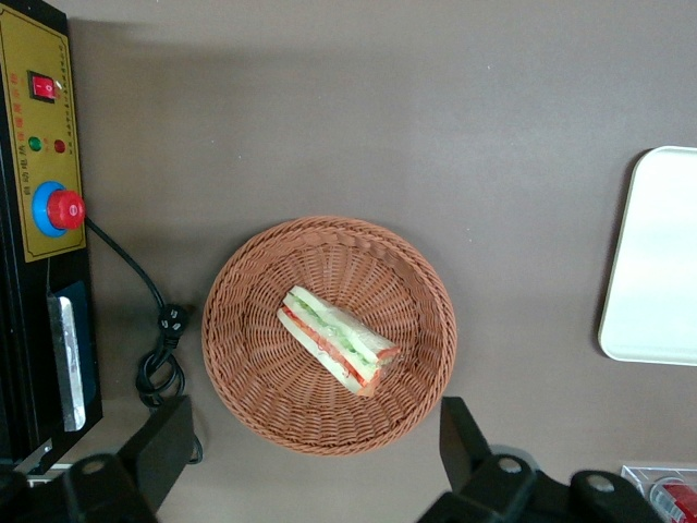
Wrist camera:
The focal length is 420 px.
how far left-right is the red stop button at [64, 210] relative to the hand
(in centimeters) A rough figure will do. Left by 28 centimeters
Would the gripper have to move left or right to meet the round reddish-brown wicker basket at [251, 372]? Left
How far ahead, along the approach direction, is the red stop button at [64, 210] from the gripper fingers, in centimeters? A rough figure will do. 29 centimeters
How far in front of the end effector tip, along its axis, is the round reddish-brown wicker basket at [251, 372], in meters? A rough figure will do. 0.35 meters
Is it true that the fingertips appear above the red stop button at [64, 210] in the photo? No
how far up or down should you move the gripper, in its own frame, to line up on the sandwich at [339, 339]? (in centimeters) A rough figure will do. Down by 7 centimeters
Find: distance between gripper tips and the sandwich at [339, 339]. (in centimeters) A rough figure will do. 28 centimeters
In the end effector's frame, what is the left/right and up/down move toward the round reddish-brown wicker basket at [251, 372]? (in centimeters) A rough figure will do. Left by 11 centimeters, down by 14 centimeters
